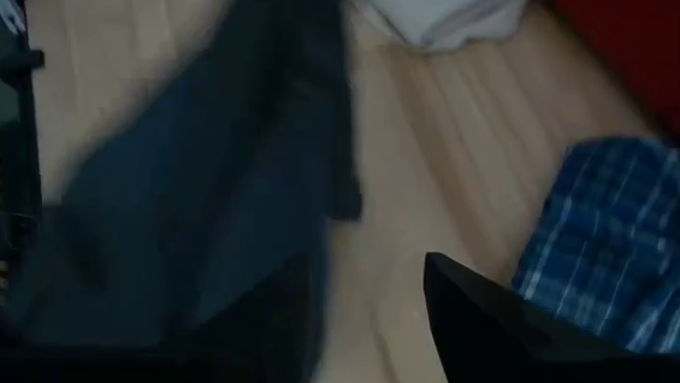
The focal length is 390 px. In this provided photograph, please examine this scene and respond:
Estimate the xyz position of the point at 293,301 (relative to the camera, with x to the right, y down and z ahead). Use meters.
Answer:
(-0.010, 0.022, 0.078)

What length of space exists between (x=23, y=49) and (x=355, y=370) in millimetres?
604

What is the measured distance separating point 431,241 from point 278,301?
0.37m

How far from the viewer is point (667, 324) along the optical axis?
32.1cm

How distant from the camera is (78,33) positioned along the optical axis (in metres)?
0.54

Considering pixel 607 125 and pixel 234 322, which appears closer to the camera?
pixel 234 322

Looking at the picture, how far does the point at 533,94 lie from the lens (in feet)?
1.57

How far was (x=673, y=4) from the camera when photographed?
383 millimetres

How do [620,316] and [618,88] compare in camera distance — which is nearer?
[620,316]

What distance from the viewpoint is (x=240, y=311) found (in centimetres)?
7.0

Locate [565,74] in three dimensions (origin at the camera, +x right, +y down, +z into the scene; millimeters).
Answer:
(276, -144, 486)

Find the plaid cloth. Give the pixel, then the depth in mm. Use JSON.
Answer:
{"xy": [620, 253], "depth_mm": 355}

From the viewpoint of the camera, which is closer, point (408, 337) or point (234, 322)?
point (234, 322)

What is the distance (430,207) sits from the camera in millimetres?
439

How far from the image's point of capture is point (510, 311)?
0.07 m

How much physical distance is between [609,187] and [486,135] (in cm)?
13.7

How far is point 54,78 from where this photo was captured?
51.5cm

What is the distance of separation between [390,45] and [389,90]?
0.223 ft

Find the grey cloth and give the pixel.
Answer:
(211,186)
